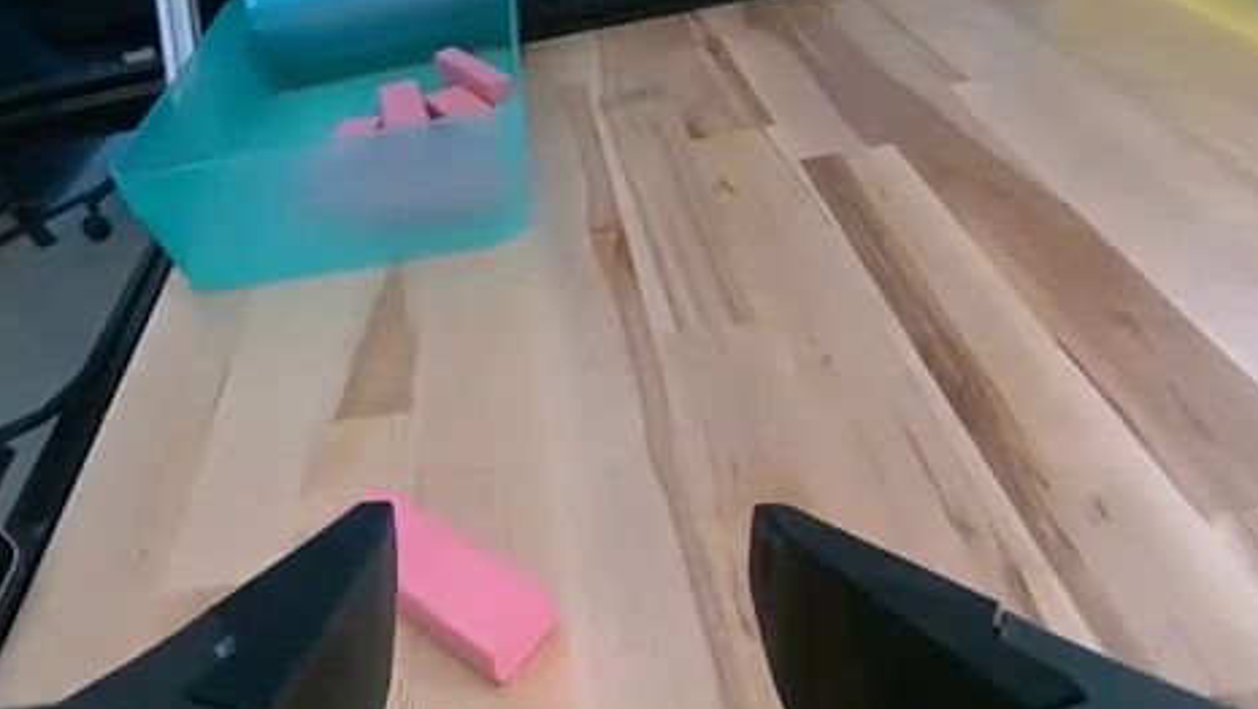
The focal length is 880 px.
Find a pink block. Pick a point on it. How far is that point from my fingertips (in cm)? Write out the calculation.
Where the fingertips would meet: at (598, 536), depth ≈ 10.9 cm
Pink block: at (474, 602), depth ≈ 24.6 cm
Forward = object depth - fingertip depth = 24.6 - 10.9 = 13.7 cm
Right of the fingertips ≈ -2.1 cm
Down from the fingertips ≈ 4.2 cm
Straight-line distance = √(forward² + right² + down²) = √(13.7² + (-2.1)² + 4.2²) = 14.5 cm
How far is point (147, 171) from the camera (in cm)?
41.5
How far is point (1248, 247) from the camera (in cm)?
31.4
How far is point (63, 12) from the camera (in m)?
2.216
